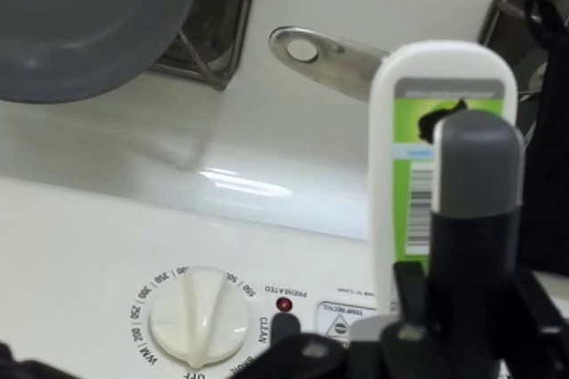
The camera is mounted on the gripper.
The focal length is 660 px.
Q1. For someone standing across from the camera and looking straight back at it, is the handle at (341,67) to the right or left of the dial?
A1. left

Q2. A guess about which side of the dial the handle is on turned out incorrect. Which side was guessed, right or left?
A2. left

